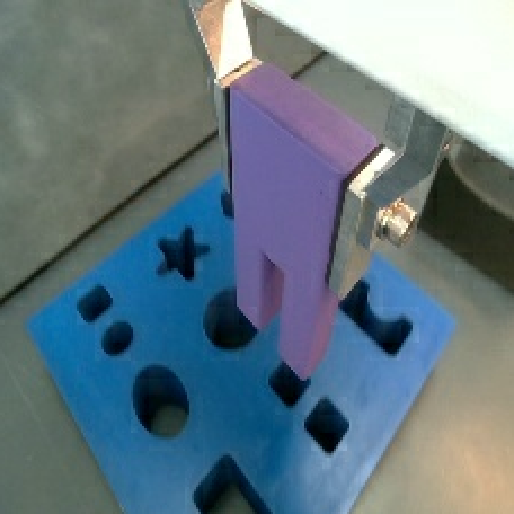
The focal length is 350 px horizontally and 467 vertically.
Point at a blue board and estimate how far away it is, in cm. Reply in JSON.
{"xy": [145, 341], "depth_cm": 24.9}
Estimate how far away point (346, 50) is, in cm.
7.8
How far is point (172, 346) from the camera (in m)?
0.248
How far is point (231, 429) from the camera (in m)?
0.221
